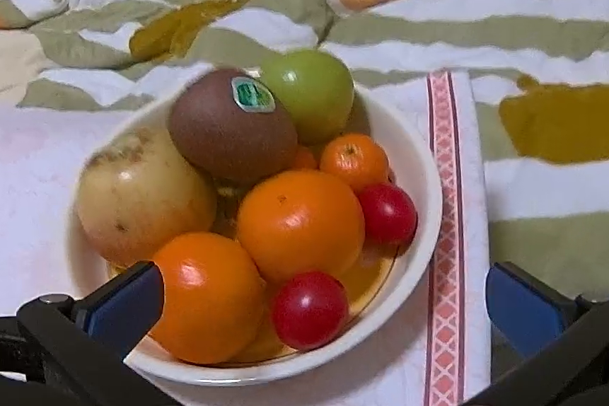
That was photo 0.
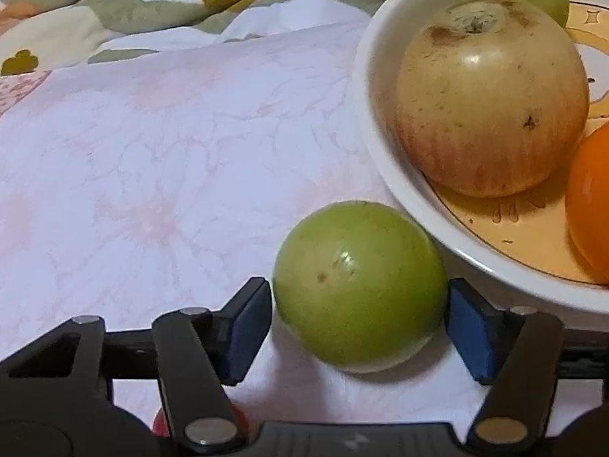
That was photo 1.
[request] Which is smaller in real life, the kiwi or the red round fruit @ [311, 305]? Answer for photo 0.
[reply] The red round fruit.
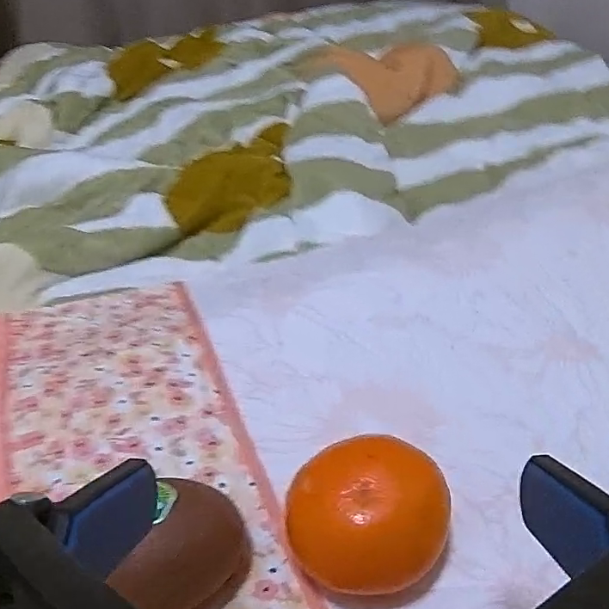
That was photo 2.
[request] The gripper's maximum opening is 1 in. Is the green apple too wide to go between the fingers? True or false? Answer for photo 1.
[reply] True.
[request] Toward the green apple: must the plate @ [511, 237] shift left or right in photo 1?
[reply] Left.
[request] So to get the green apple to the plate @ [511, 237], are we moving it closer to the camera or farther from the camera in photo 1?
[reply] Farther.
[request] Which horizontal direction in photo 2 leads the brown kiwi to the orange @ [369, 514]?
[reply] Right.
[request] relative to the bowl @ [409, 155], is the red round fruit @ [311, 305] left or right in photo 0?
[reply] Left.
